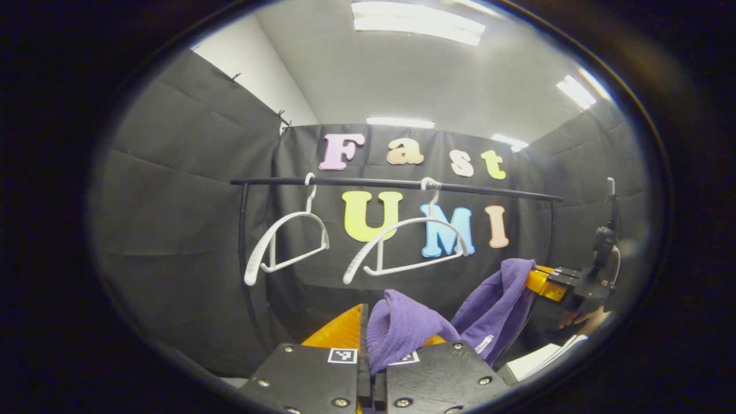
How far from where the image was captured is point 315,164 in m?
1.129

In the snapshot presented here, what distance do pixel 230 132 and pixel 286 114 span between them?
2.223 feet

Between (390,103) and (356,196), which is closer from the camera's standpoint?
(356,196)

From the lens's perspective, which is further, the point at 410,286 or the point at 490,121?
the point at 490,121

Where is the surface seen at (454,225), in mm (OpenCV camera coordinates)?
(476, 104, 924)

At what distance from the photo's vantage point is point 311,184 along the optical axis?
38.8 cm

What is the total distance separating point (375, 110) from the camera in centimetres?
257.1

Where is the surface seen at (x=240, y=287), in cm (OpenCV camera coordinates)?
(-71.1, 50.1, 75.6)

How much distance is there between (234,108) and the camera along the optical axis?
2.449ft

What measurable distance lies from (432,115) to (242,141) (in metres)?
2.635

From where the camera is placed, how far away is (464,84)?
1563 mm

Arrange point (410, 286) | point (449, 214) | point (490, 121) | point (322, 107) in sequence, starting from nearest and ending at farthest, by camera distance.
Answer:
1. point (410, 286)
2. point (449, 214)
3. point (490, 121)
4. point (322, 107)

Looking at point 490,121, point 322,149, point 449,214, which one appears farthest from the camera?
point 490,121

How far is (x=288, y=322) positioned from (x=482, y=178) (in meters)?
1.552

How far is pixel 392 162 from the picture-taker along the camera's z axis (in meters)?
1.124

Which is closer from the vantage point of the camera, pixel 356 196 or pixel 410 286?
pixel 410 286

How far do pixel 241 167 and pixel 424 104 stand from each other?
253.6cm

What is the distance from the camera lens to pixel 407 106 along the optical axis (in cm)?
233.5

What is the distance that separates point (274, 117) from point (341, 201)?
960 millimetres

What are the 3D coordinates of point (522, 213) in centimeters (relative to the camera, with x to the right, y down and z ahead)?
(99.0, 3.3, 86.6)

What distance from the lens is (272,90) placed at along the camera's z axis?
1400mm

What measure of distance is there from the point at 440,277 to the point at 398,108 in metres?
2.707

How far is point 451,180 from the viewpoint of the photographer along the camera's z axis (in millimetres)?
1051
